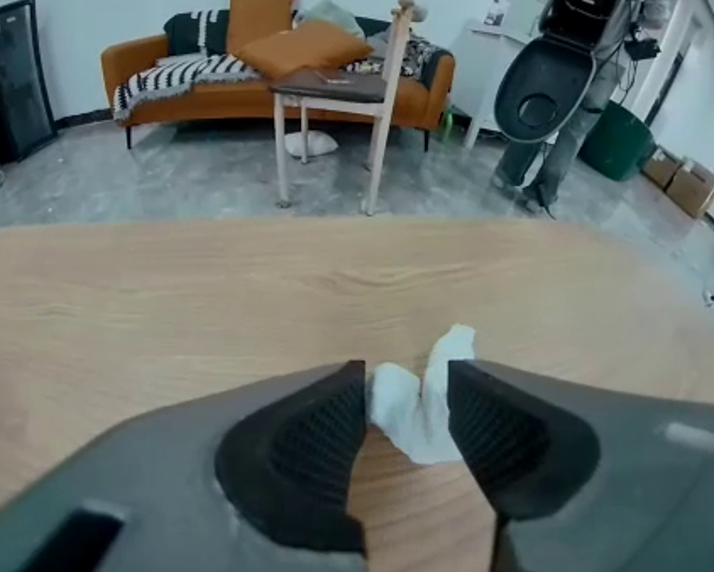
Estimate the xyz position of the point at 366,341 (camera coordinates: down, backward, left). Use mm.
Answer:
(30, -142, -5)

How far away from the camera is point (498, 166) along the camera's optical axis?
3.644ft

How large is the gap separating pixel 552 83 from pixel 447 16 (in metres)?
1.126

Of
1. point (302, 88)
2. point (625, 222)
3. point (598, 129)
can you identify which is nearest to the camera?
point (302, 88)

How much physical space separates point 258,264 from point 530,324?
186 millimetres

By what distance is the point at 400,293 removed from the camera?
0.161m

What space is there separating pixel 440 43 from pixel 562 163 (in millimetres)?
1237

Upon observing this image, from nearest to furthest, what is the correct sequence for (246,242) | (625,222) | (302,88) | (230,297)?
(230,297), (246,242), (302,88), (625,222)

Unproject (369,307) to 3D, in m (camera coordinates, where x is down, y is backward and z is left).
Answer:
(0.013, -0.154, -0.007)

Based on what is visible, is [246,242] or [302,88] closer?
[246,242]

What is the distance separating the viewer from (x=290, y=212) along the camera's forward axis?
878mm

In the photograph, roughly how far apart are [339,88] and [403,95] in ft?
1.961

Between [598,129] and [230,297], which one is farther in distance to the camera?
[598,129]

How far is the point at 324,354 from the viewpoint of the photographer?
0.136m

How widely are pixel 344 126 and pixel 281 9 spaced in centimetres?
79.2

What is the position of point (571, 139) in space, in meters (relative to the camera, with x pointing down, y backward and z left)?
(-0.597, -0.732, -0.904)

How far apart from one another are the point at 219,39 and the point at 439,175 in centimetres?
153.7

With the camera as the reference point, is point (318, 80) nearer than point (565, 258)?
No

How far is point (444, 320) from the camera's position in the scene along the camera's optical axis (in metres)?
0.152

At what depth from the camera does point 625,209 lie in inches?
49.57

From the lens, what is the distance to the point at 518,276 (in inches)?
6.93

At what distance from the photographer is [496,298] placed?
0.163 m

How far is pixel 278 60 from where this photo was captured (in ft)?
2.465
